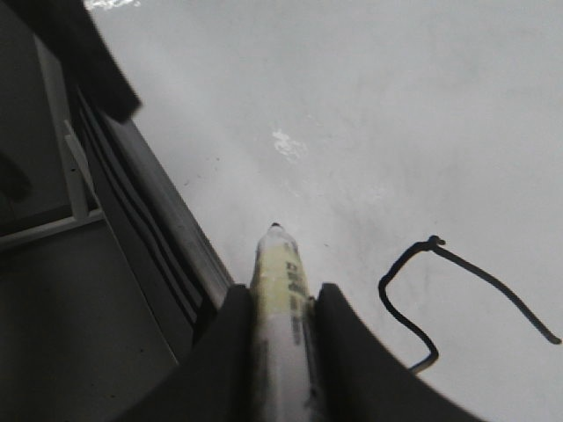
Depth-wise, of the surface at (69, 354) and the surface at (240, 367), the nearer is the surface at (240, 367).
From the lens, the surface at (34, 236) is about 129.3 cm away.
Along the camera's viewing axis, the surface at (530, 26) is 24.3 cm out.
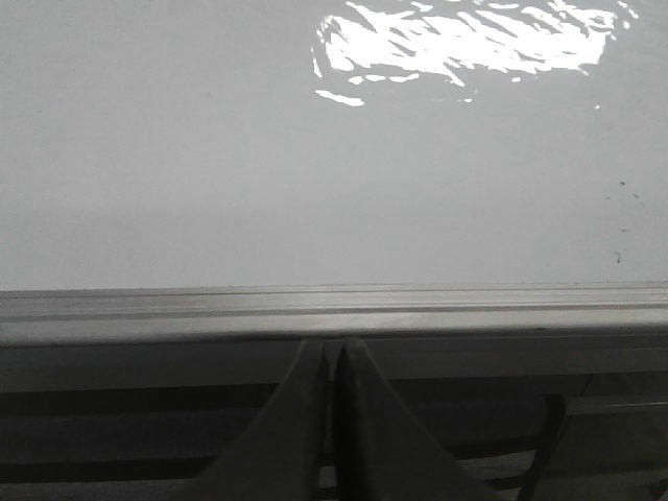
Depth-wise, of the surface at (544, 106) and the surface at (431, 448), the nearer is the surface at (431, 448).
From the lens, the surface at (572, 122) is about 22.4 cm away.
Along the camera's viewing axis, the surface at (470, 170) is 21.6 cm out.
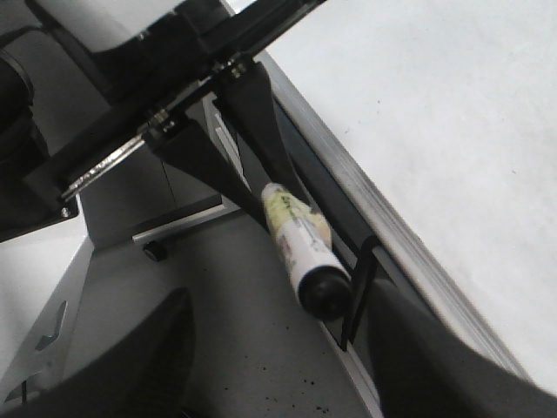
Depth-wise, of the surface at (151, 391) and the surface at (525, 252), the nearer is the surface at (151, 391).
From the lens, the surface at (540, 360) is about 21.7 cm away.
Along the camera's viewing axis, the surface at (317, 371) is 111.8 cm out.
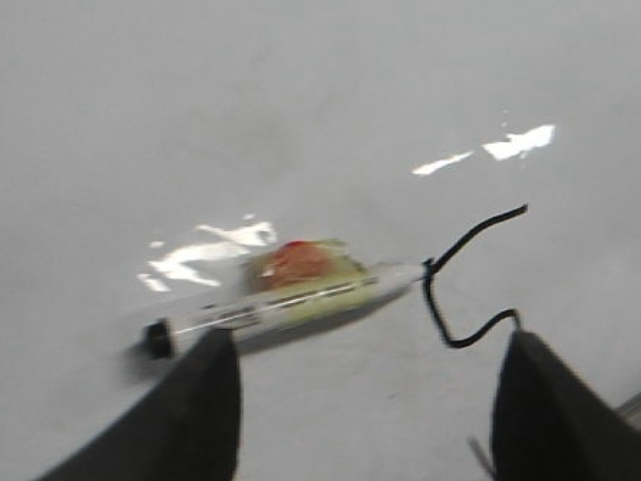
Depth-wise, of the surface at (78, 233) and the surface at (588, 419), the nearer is the surface at (588, 419).
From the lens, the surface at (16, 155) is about 26.2 cm away.
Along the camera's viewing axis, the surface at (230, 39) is 29.4 cm out.
